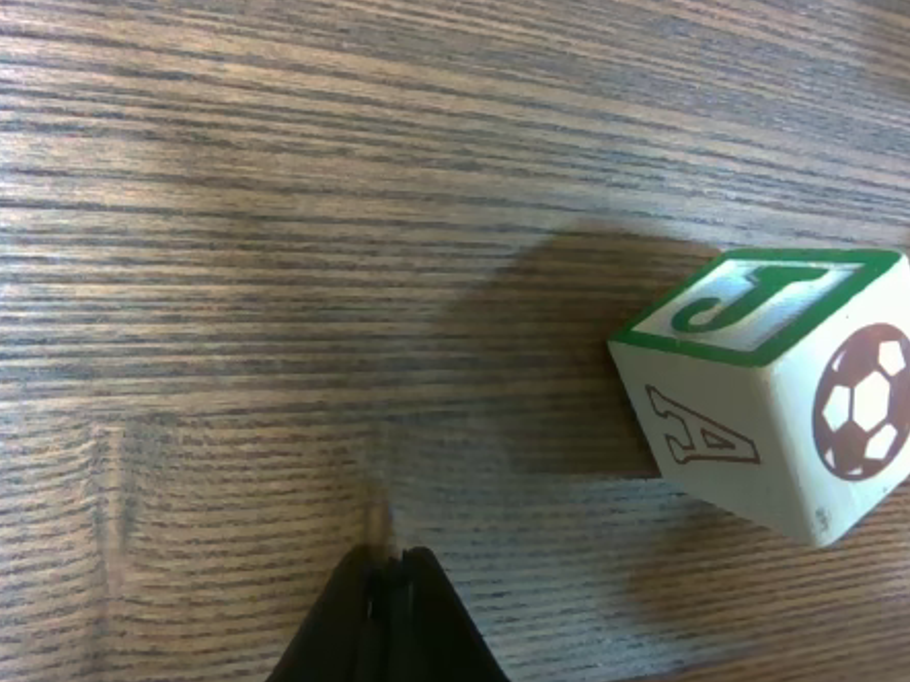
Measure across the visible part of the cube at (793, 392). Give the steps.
Physical size ~ 4.5 cm
Edge pixels: (737, 251), (848, 529)
Apparent size = sqrt((848 - 737)**2 + (529 - 251)**2) = 299 px
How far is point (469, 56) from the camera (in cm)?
9.2
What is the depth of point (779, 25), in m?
0.111
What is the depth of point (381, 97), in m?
0.089
